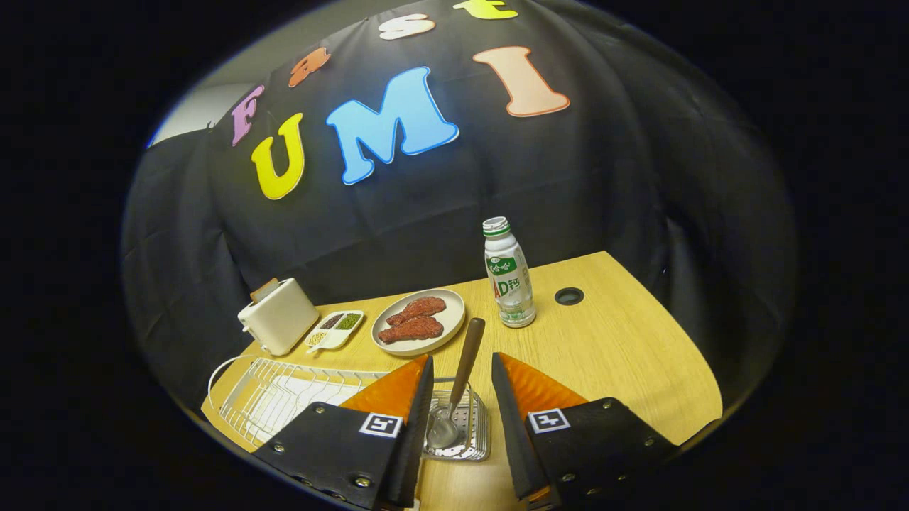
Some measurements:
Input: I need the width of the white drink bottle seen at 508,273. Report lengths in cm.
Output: 6 centimetres.
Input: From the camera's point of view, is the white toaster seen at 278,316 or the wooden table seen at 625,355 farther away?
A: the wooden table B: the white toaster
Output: B
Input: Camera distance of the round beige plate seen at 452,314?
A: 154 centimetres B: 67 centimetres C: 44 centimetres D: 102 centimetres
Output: C
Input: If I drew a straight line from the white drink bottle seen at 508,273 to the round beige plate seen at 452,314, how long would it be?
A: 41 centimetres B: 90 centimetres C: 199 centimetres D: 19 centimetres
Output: D
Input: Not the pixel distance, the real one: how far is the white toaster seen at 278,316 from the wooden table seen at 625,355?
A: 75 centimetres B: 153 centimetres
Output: A
